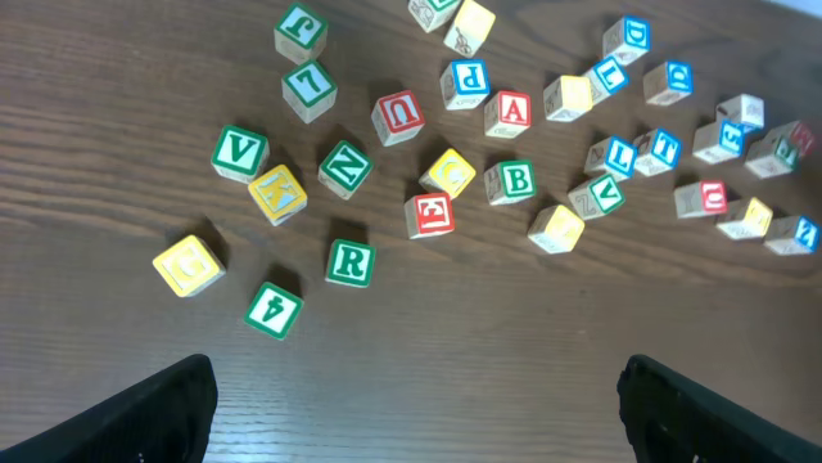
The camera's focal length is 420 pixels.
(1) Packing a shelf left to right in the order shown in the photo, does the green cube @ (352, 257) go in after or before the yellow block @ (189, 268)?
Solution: After
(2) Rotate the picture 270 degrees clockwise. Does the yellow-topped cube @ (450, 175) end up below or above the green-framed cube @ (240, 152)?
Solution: Above
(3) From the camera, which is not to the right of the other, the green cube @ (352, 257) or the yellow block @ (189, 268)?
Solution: The yellow block
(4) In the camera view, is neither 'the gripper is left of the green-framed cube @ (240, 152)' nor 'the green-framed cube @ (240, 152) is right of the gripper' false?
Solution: No
